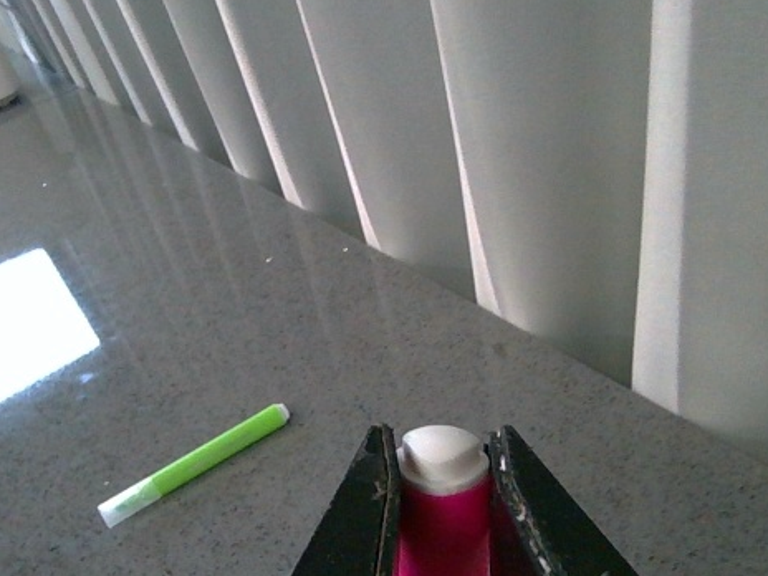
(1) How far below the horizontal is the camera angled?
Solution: ~34°
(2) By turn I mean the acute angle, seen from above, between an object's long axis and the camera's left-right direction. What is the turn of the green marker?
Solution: ~34°
